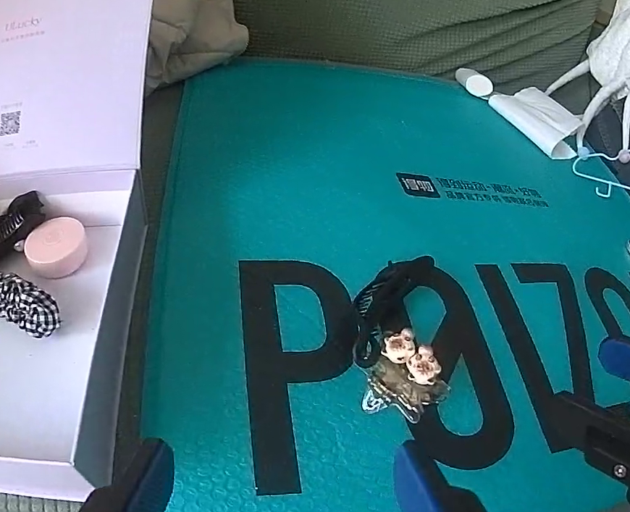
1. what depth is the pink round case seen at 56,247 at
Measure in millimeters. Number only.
293
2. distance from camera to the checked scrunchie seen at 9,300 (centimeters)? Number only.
24.7
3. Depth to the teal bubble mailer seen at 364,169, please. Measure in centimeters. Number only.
45.3
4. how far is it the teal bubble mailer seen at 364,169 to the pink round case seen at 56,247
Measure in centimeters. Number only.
30.0
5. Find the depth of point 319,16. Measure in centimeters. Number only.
65.6
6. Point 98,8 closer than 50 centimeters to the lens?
yes
